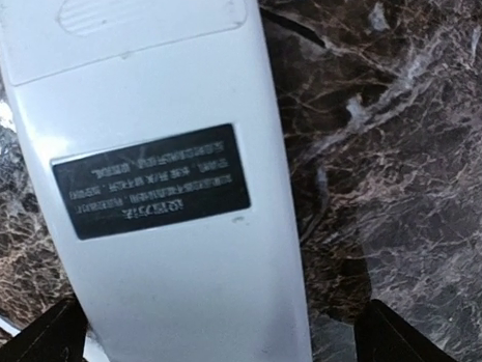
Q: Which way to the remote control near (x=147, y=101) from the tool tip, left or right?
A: left
